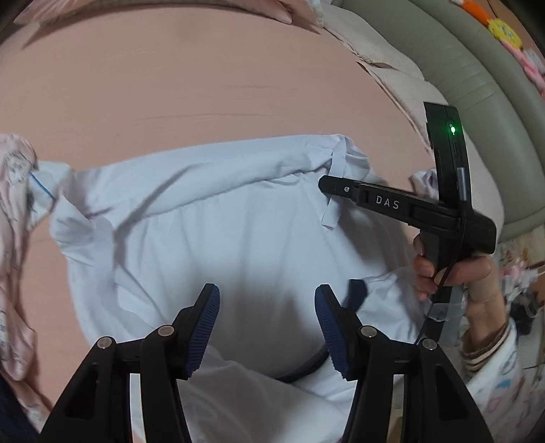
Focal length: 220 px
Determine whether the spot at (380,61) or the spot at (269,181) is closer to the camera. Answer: the spot at (269,181)
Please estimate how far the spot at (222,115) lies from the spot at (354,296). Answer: approx. 9.7 inches
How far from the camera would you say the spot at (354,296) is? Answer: approx. 8.0 inches
